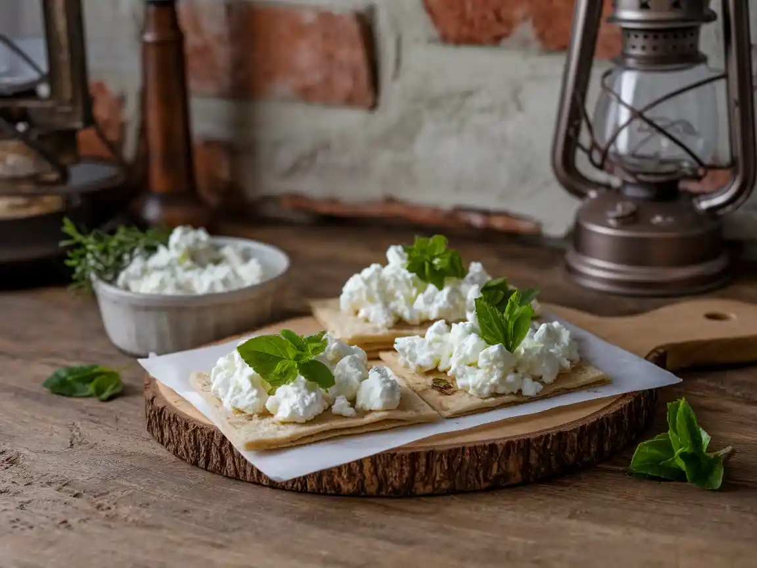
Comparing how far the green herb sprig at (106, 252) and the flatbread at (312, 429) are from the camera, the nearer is the flatbread.
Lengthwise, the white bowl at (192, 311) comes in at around 93 millimeters.
